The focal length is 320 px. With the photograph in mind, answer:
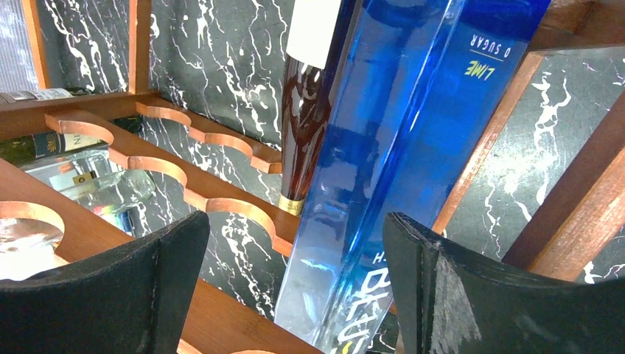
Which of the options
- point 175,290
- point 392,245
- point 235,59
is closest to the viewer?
point 175,290

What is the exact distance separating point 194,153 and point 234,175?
0.237 ft

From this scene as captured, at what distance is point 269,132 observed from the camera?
40.9 cm

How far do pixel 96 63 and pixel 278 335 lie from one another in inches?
20.25

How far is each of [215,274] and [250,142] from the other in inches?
10.53

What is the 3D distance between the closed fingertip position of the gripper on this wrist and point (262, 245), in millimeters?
347

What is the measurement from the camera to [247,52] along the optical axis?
0.383 m

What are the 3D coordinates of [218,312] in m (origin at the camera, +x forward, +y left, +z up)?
(0.186, 0.055, -0.077)

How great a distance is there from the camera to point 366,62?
0.145 meters

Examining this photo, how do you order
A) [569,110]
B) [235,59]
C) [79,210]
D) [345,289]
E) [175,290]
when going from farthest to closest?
[235,59], [569,110], [79,210], [345,289], [175,290]

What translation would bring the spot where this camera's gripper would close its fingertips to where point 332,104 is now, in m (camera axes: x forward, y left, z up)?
(0.145, -0.025, 0.087)

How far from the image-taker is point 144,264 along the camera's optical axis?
0.293 feet

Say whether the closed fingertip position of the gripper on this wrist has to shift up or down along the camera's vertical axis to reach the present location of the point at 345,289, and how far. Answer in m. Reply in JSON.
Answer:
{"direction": "down", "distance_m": 0.046}

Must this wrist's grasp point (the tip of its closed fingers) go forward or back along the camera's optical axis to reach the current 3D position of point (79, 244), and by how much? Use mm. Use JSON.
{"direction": "forward", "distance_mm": 51}

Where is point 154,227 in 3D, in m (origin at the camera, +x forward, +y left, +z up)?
(0.570, 0.285, -0.085)

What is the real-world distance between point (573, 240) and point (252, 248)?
0.443 meters

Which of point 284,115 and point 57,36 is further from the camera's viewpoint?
point 57,36

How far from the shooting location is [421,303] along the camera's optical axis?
0.329 ft

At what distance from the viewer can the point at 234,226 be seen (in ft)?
1.609

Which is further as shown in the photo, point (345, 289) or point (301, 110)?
point (301, 110)

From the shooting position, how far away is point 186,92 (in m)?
0.440

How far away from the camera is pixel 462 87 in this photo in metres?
0.138

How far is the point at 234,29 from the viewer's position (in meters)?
0.380

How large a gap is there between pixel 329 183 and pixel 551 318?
0.423ft

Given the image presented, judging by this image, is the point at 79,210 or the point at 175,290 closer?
the point at 175,290

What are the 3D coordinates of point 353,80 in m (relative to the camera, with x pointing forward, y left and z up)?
(0.150, -0.019, 0.047)

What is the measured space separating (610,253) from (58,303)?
1.369 ft
